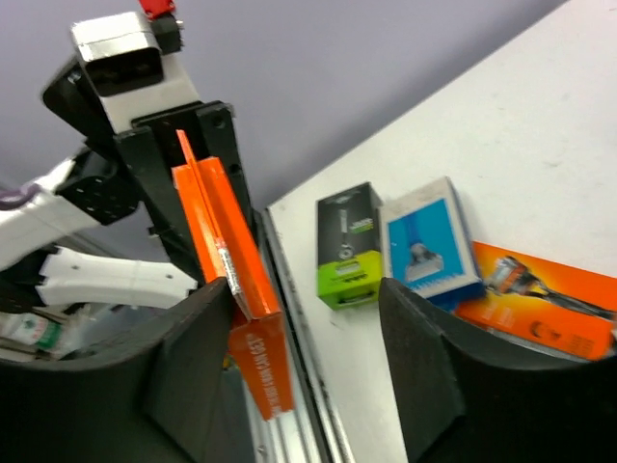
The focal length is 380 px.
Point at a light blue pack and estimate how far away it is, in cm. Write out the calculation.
Position in the image: (427, 243)
Edges: (384, 262), (468, 236)
Size in pixels = sqrt((468 - 384)**2 + (262 - 236)**2) = 88 px
Physical size ~ 11.2 cm
Depth = focal length * physical size / size in pixels = 380 * 11.2 / 88 = 48.4 cm
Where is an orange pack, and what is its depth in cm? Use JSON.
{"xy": [557, 306], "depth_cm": 39.6}
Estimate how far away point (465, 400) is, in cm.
6.8
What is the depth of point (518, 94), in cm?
61.9
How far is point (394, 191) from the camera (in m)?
0.640
